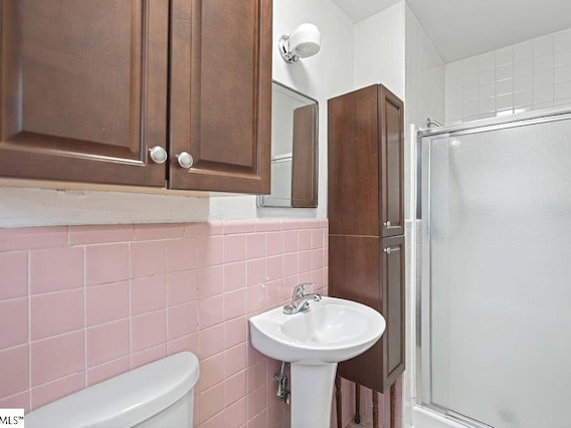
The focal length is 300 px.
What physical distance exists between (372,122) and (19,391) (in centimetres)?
149

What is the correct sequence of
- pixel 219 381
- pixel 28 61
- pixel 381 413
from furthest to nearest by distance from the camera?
pixel 381 413
pixel 219 381
pixel 28 61

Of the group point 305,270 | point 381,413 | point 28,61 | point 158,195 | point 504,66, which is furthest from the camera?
point 504,66

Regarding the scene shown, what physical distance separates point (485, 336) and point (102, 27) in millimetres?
2142

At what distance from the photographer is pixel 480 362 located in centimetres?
171

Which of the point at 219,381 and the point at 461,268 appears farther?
the point at 461,268

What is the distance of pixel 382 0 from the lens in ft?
5.42

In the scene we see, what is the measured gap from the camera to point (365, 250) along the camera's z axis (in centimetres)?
143

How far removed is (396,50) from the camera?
1680 mm

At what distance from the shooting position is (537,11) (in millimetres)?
1822

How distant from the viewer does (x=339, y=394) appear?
5.06 feet

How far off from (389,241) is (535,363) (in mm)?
1032

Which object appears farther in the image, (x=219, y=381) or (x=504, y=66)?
(x=504, y=66)

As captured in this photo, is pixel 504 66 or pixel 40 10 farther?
pixel 504 66

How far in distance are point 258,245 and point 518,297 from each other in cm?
145

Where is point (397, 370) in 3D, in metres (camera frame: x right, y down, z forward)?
(0.58, 0.81, 1.53)

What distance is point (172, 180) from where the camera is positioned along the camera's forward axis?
2.06 feet

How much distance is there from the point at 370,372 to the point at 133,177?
1372 millimetres

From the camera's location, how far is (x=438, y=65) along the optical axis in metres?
2.30

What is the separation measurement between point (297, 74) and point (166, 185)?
1026 mm

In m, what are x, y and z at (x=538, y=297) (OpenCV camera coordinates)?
(1.31, 0.44, 1.53)

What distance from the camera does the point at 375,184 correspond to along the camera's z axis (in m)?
1.40

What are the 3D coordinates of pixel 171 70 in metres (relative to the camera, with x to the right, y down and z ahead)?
(-0.24, -0.30, 0.61)
